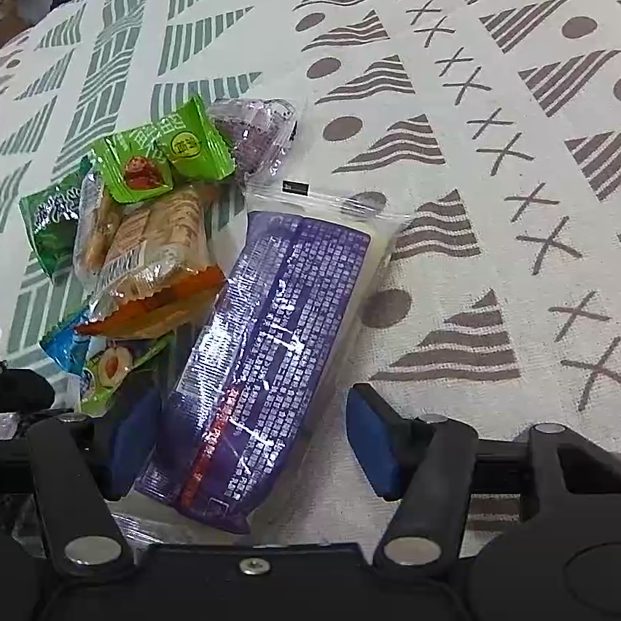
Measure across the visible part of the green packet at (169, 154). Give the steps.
Physical size ≈ 5.4 cm
Opposite edges: (105, 184), (220, 132)
Size in the image = sqrt((220 - 105)^2 + (184 - 132)^2) = 126 px
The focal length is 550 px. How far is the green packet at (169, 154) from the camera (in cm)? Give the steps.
Distance from the camera = focal length * physical size / size in the image = 550 * 5.4 / 126 = 23.6 cm
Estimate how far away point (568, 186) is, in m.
0.16
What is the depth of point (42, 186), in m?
0.33
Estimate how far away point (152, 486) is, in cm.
12.5
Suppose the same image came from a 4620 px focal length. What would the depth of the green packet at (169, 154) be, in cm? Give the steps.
Distance from the camera = focal length * physical size / size in the image = 4620 * 5.4 / 126 = 198.0 cm
